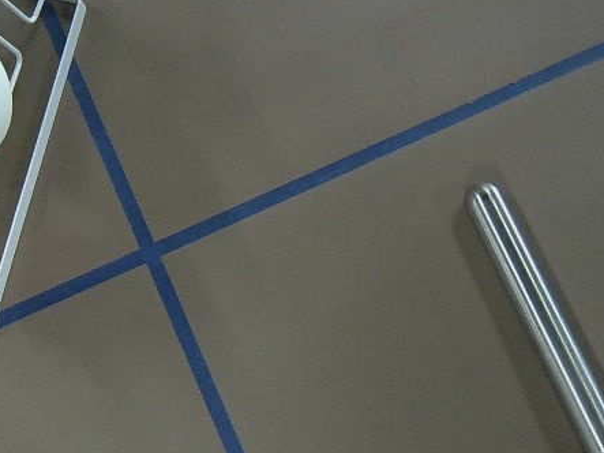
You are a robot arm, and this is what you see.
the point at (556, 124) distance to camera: 42.7 cm
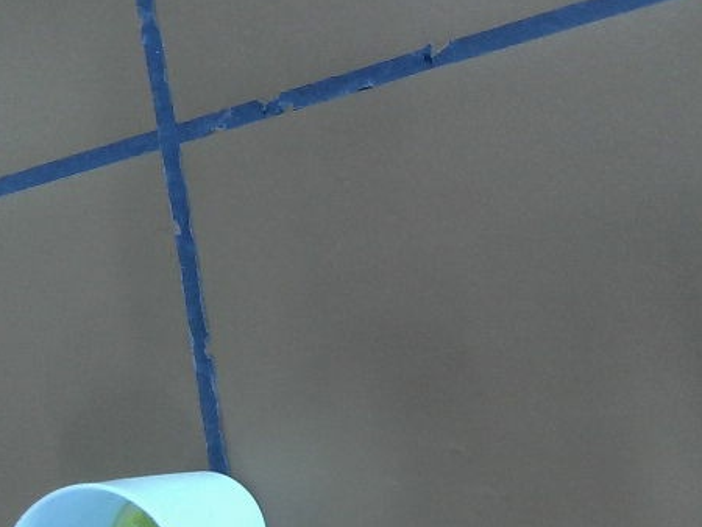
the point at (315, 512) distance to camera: 30.9 cm
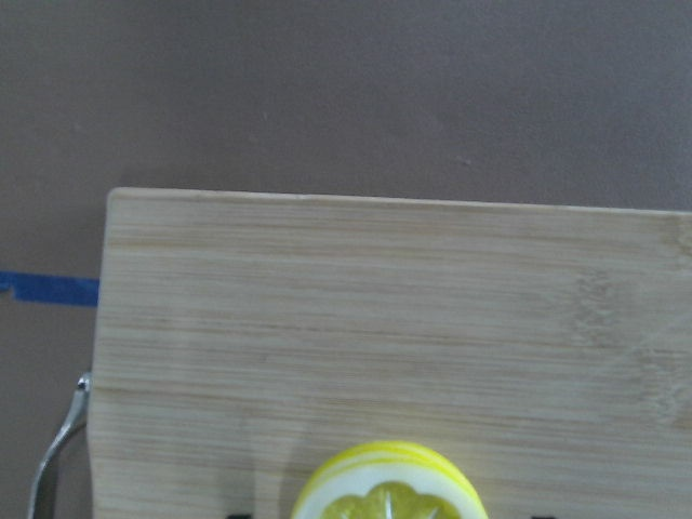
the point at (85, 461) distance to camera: 17.7 cm
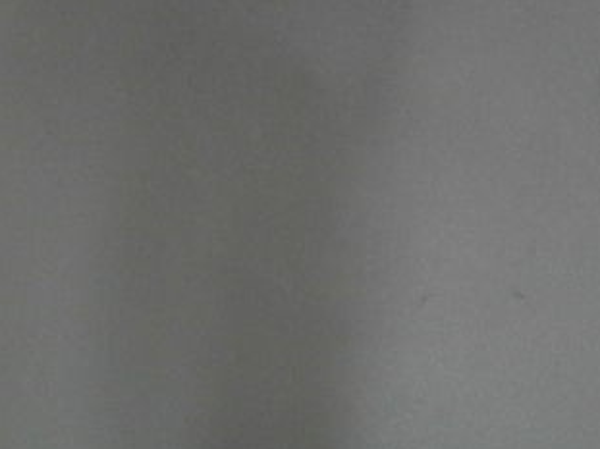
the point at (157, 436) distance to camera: 33.8 cm
